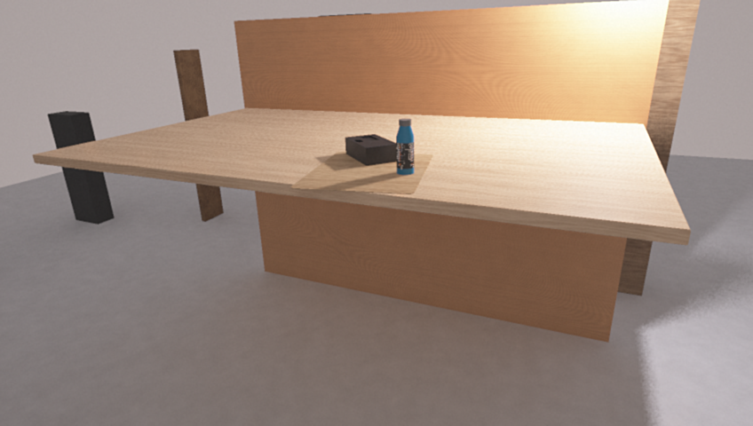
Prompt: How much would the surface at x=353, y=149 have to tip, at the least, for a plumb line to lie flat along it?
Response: 0°.

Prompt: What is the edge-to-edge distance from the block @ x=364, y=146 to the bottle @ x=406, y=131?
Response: 8 cm.

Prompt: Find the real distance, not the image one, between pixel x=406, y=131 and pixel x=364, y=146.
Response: 15 cm.

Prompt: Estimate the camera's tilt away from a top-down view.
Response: 69°.

